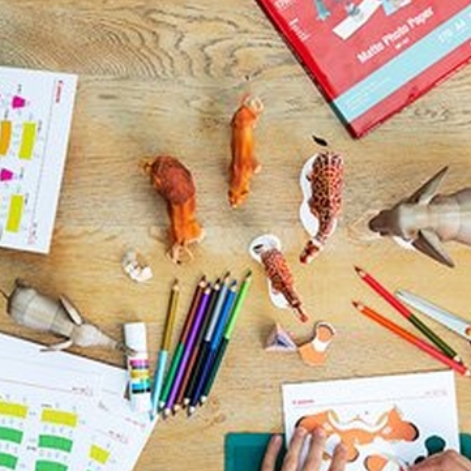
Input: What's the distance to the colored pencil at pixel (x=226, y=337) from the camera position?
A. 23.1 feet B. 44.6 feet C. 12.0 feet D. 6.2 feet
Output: D. 6.2 feet
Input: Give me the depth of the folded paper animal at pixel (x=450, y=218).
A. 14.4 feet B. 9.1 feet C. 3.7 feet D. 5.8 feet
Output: D. 5.8 feet
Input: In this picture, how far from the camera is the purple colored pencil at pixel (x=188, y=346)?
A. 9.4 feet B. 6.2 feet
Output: B. 6.2 feet
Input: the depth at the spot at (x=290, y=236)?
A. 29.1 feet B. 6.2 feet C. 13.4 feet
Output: B. 6.2 feet
